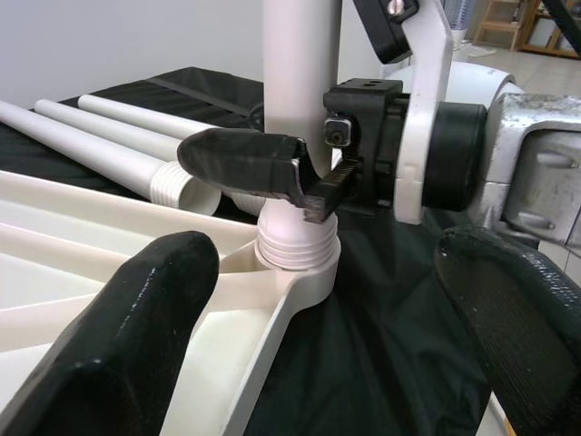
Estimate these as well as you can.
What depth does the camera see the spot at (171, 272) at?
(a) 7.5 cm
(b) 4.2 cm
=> (a) 7.5 cm
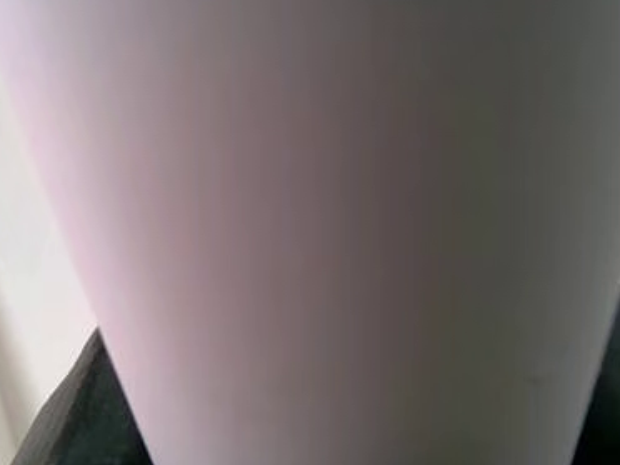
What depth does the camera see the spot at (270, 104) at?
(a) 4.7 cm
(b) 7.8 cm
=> (a) 4.7 cm
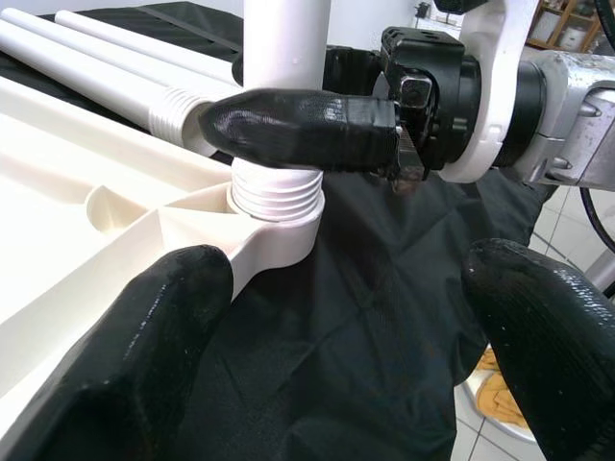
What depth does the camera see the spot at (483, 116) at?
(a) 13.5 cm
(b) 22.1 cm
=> (a) 13.5 cm
